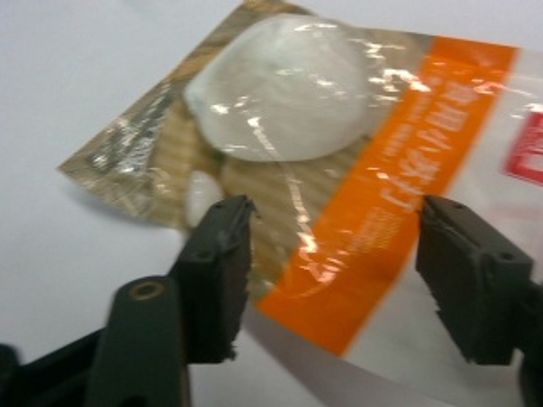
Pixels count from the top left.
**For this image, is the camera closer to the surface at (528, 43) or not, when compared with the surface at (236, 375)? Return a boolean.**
false

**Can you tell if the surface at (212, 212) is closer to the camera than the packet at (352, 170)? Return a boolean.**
true

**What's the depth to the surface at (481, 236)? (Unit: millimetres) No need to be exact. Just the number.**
75

